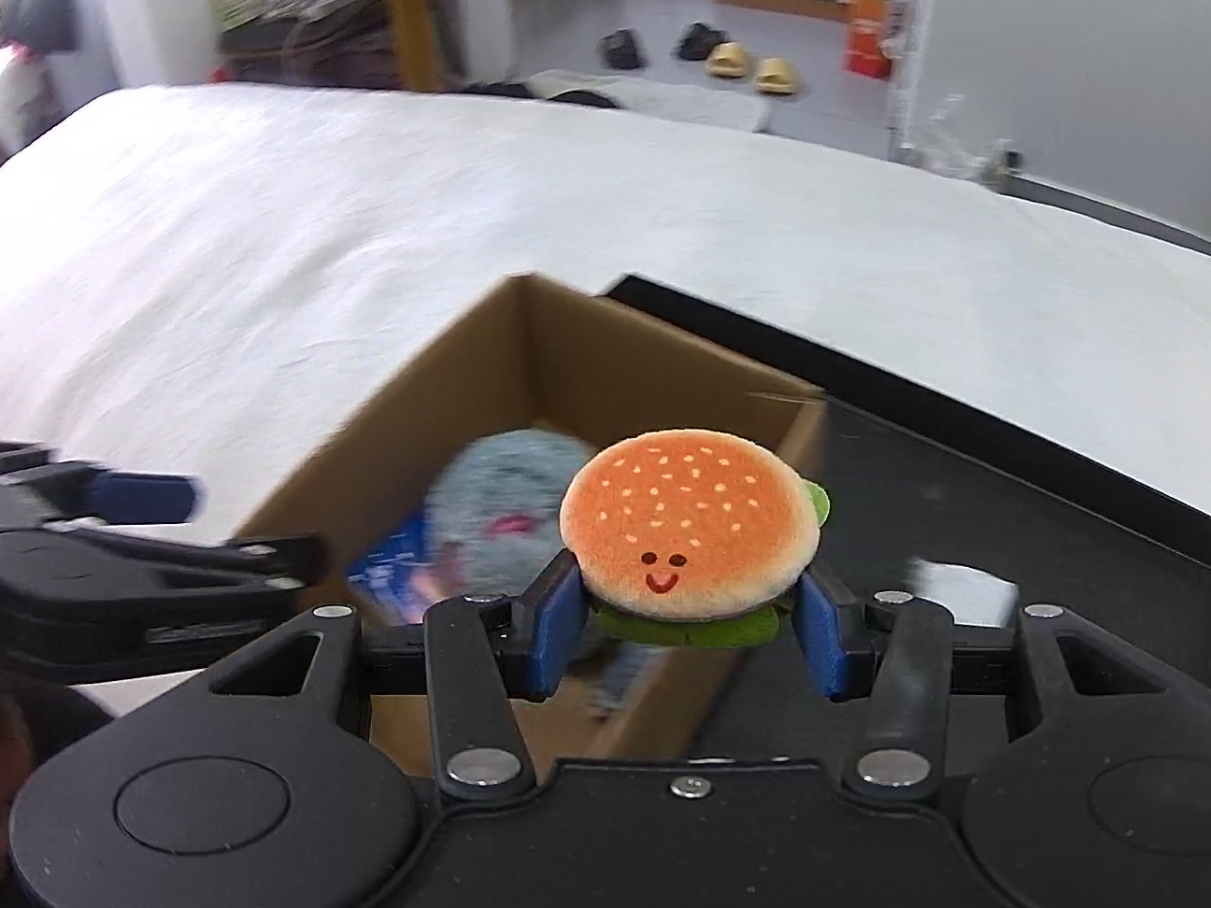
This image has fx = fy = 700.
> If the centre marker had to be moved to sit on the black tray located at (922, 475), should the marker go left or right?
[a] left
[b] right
[b]
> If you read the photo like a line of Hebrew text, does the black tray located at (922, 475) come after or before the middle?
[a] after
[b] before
[b]
